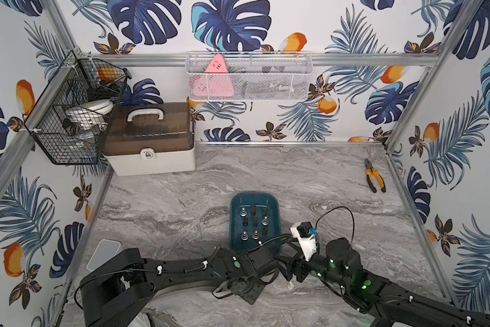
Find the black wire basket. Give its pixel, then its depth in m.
(68, 120), 0.860 m
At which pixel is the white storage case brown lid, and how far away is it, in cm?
(147, 138), 104.1 cm
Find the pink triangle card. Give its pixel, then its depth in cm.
(216, 76), 94.2 cm
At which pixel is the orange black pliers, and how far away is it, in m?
(371, 173), 1.132 m
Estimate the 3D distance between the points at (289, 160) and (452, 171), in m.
0.546
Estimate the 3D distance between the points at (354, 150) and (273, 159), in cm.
35.5
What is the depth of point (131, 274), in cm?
49.1
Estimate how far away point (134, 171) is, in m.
1.124
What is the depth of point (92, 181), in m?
1.092
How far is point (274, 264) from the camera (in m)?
0.665
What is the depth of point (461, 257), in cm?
87.0
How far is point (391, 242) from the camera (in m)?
0.959
